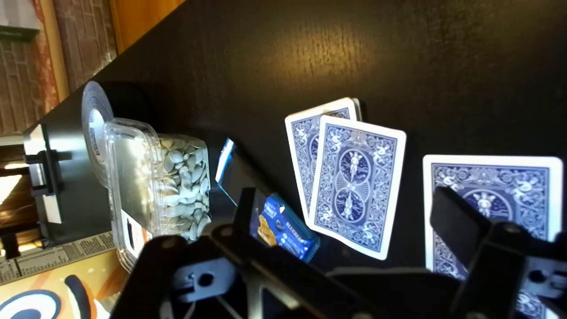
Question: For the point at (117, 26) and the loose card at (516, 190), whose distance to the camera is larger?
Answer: the point at (117, 26)

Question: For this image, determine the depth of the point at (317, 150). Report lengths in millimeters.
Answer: 242mm

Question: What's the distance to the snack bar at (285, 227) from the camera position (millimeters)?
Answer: 271mm

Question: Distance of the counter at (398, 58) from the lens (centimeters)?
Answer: 19.6cm

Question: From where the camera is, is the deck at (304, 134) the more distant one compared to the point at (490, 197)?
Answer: yes

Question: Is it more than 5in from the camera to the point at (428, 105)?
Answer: yes

